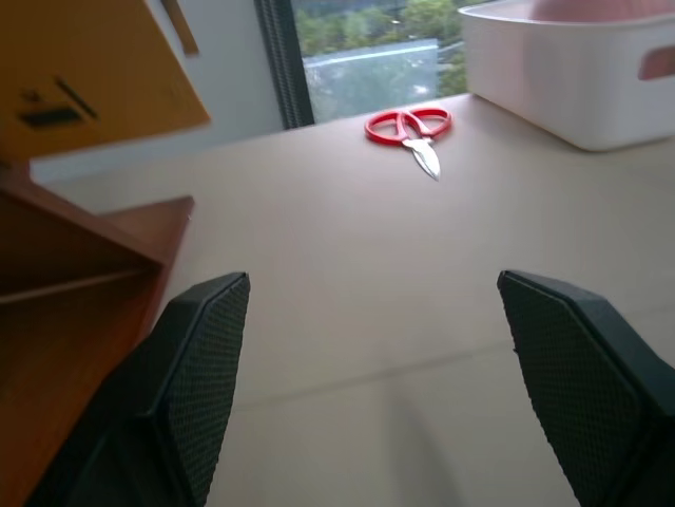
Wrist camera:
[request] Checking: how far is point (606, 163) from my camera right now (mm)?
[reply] About 322 millimetres.
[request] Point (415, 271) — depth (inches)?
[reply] Maybe 9.7 inches.
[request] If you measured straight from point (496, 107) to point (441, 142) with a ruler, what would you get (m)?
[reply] My estimate is 0.127 metres.
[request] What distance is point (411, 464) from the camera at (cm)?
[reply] 14.7 centimetres from the camera.
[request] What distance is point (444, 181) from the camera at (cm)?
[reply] I'd say 34.9 centimetres.
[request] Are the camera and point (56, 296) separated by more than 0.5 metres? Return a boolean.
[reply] False
